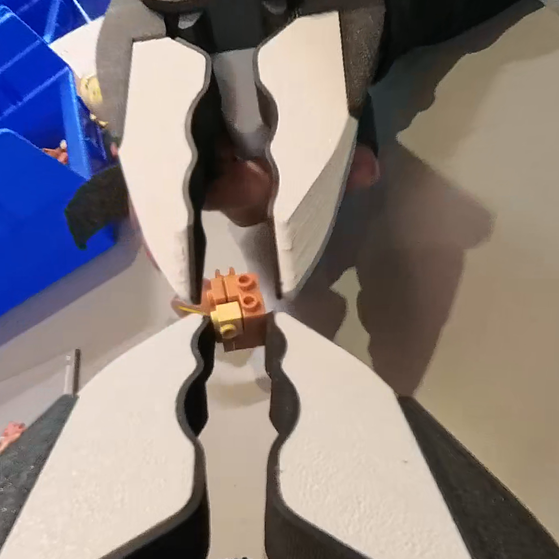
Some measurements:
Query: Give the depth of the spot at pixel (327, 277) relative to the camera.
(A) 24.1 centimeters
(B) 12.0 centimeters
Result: A
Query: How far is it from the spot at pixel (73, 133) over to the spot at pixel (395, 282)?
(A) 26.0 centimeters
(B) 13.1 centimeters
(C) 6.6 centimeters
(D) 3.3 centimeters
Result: A
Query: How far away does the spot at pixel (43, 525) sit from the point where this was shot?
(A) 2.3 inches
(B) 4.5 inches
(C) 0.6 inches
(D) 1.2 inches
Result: A
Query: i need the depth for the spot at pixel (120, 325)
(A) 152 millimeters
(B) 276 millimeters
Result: B
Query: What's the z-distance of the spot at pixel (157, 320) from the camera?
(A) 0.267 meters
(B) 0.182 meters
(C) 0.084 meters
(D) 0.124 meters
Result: A
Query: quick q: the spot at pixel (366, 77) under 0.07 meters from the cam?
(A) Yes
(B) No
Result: B
